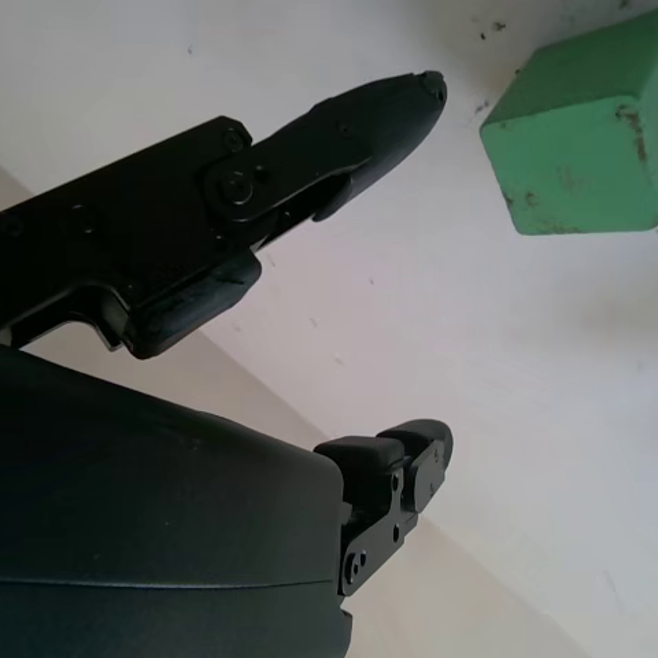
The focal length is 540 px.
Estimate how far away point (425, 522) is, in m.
0.640
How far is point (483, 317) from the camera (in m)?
0.320
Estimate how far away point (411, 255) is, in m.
0.317
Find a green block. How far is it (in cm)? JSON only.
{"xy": [588, 124], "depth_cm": 15.3}
